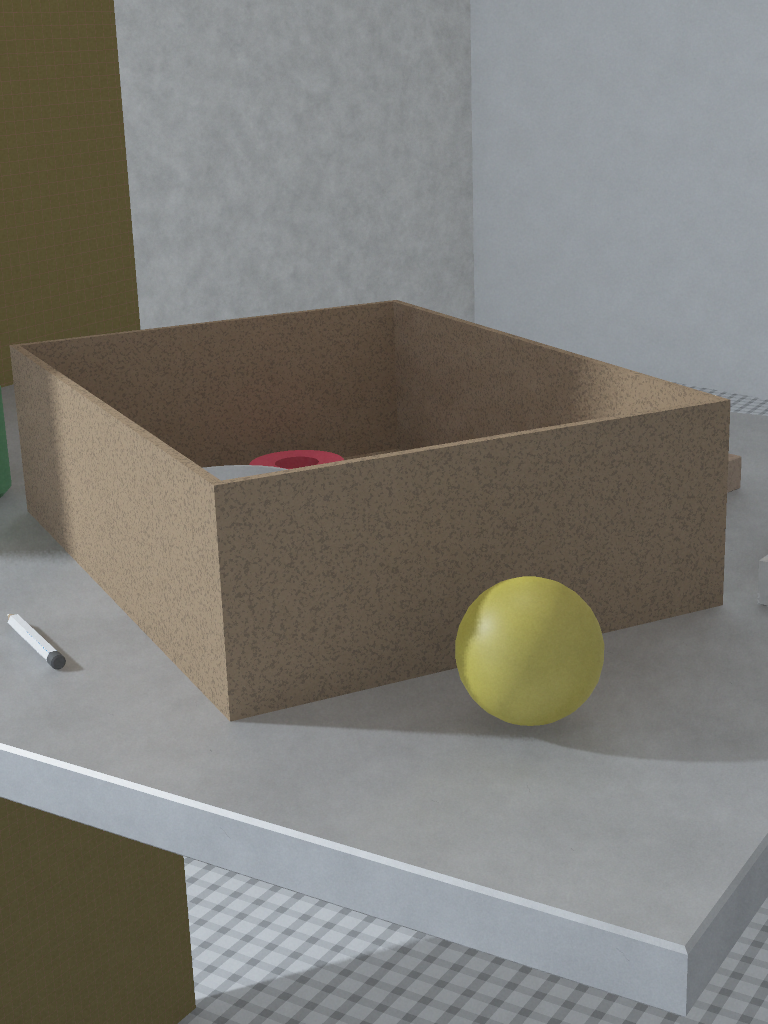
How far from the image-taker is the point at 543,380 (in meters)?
0.984

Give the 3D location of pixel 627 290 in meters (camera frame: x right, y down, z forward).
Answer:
(0.829, -0.754, 5.148)

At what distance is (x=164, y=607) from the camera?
0.805 metres

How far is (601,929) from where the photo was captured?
1.838ft

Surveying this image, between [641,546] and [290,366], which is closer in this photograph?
[641,546]

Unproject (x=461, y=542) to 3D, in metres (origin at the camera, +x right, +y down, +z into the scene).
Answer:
(0.039, 0.016, 0.770)

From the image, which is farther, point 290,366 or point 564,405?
point 290,366

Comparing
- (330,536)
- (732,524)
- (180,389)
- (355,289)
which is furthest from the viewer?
(355,289)

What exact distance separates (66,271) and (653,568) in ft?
2.882

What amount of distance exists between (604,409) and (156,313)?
4.016 m

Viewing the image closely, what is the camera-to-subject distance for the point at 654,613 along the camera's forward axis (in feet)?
2.756

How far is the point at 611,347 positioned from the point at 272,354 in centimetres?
424.9

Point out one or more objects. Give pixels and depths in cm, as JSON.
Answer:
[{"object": "ball", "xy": [529, 651], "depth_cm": 68.3}]

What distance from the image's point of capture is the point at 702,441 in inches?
32.43

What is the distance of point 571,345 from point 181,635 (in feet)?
15.502

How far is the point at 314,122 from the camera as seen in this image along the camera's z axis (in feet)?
16.600

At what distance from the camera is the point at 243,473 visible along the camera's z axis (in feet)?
3.455

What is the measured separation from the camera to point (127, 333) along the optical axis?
3.516 ft
